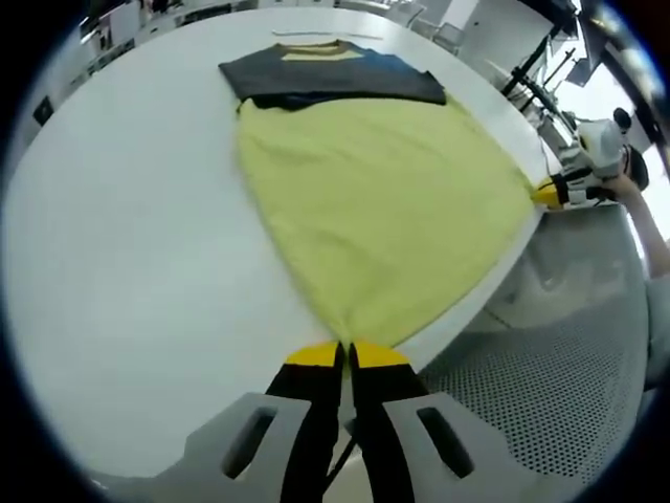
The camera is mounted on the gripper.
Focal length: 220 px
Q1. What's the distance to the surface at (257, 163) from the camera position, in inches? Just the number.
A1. 5.9

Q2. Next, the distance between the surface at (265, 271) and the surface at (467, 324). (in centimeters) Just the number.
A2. 15.3

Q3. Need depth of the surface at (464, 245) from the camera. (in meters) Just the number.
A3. 0.172

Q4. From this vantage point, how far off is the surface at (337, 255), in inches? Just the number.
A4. 5.6

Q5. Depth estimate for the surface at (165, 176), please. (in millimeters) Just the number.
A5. 132

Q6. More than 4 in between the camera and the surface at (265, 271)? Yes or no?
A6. yes

